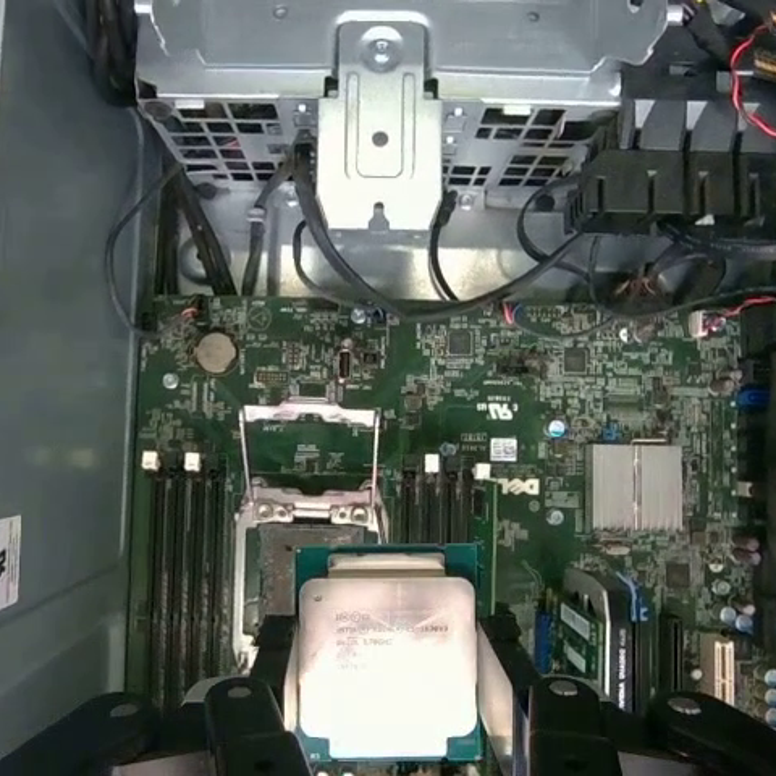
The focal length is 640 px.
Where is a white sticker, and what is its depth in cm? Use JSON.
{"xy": [7, 529], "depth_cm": 21.3}
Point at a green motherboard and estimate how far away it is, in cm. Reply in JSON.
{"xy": [510, 427], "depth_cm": 32.2}
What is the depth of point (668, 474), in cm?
31.0
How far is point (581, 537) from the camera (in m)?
0.317
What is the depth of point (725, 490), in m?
0.318
